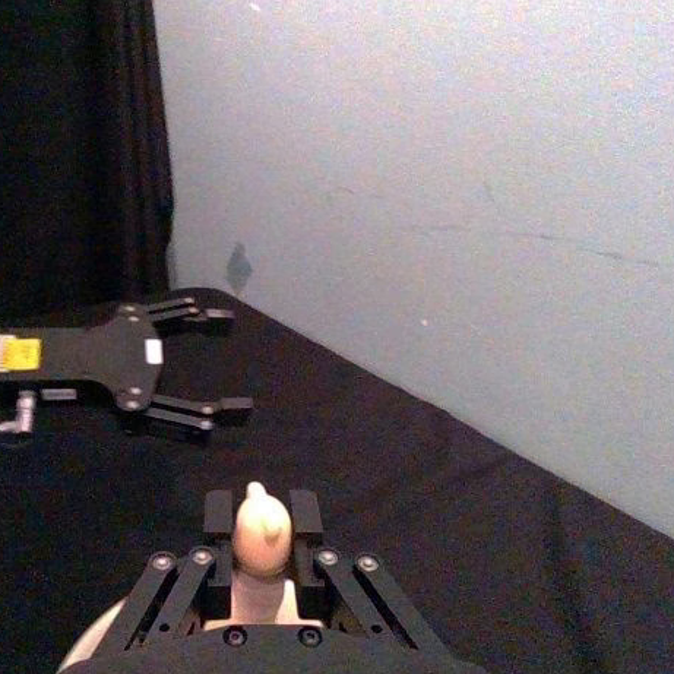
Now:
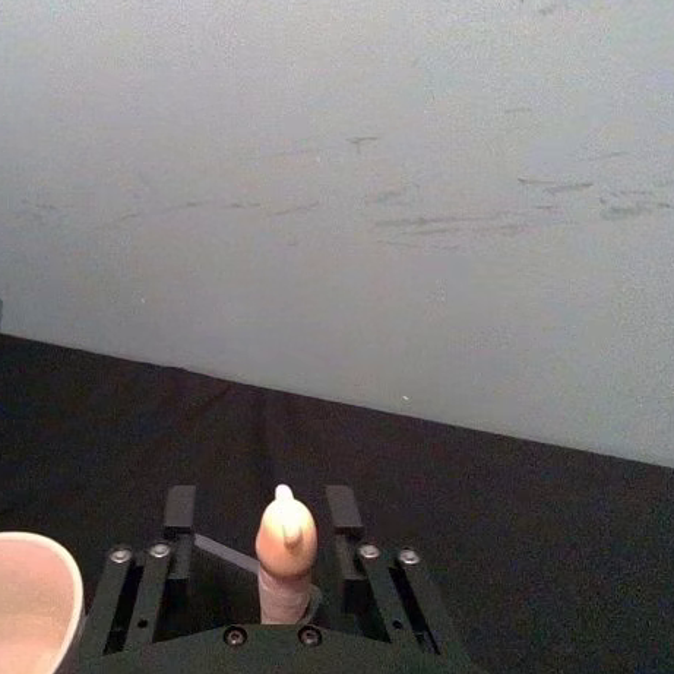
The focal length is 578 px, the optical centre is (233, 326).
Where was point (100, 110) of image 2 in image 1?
[463, 101]
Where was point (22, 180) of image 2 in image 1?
[327, 155]
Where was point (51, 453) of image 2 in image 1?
[293, 461]
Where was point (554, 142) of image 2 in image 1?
out of view
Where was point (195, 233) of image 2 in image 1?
[534, 271]
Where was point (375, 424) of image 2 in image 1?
out of view
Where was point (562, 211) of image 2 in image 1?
out of view
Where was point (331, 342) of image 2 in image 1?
out of view
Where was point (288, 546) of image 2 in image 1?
moved
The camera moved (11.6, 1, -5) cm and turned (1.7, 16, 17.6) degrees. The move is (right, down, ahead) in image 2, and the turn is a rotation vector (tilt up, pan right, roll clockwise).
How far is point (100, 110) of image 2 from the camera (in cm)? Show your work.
Match in image 1: (463, 101)
Lens distortion: small
Corrected for the turn = (463, 101) rotated by (-1.7, -16, -17.6) degrees = (222, 100)
Parallax in x = 222 - 100 = 122 px
Pixels from centre = 222 - 233 = -11 px
Depth = (focal length * move right - pixels from centre * move ahead) / parallax = (578 * 11.6 - (-11) * (-5)) / 122 = (6704.8 - 55) / 122 = 6649.8 / 122 = 54.5 cm
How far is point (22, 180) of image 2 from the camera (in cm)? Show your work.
Match in image 1: (327, 155)
Lens distortion: small
Corrected for the turn = (327, 155) rotated by (-1.7, -16, -17.6) degrees = (113, 177)
Parallax in x = 113 - 22 = 91 px
Pixels from centre = 113 - 233 = -120 px
Depth = (focal length * move right - pixels from centre * move ahead) / parallax = (578 * 11.6 - (-120) * (-5)) / 91 = (6704.8 - 600) / 91 = 6104.8 / 91 = 67.1 cm
